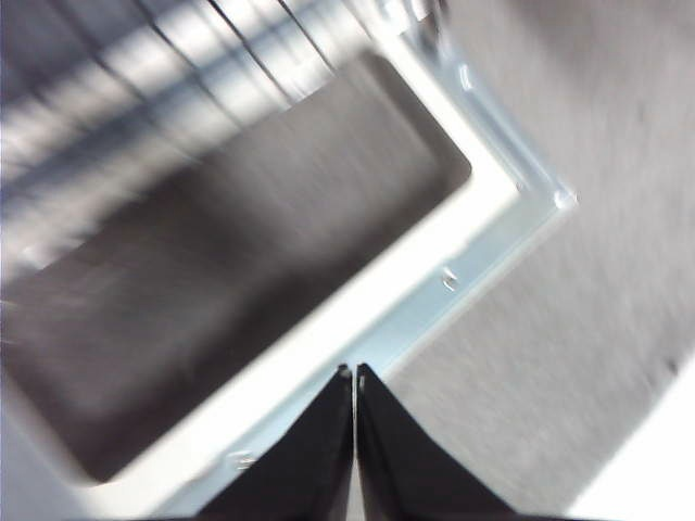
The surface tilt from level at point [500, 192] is 5°.
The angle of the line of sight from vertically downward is 15°.
